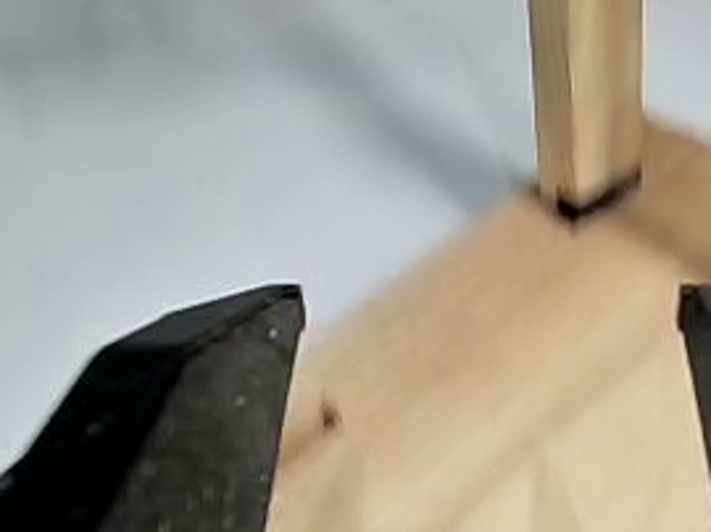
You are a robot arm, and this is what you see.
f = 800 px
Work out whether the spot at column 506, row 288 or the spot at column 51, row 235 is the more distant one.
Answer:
the spot at column 51, row 235
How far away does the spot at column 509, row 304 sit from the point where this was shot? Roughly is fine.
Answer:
24 cm
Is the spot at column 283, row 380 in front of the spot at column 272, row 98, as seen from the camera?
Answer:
yes
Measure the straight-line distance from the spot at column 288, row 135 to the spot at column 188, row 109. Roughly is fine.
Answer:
6 cm
